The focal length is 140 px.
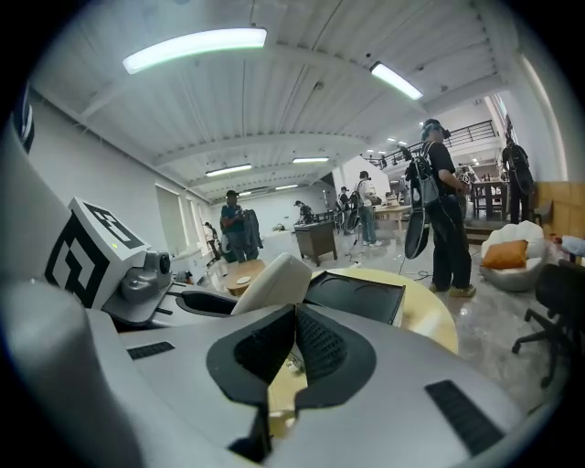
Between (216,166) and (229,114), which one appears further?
(216,166)

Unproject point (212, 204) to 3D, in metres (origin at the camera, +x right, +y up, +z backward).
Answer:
(-3.151, 1.210, -4.687)

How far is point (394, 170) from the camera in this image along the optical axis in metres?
3.841

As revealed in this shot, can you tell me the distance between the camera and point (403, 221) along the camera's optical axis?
9.467ft

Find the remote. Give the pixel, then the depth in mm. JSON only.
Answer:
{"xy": [274, 279], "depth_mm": 129}

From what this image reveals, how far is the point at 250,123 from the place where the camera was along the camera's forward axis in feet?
7.017

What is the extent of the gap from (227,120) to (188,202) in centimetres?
334.1

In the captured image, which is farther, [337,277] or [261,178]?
[261,178]

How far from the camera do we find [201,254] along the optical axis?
125.96 inches

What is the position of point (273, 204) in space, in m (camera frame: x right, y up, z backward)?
(-0.807, 1.157, -4.878)

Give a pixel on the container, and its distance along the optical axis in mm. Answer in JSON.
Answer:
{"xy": [356, 294], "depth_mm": 320}

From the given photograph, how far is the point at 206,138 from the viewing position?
2112 millimetres

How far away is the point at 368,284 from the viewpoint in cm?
33.8

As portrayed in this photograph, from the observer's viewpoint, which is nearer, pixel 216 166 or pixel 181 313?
pixel 181 313

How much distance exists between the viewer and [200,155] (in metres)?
2.538

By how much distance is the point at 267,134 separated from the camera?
8.612 feet

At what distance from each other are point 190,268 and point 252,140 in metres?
2.977

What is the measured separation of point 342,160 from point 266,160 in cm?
262.2

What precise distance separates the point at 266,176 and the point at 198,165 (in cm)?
231.5
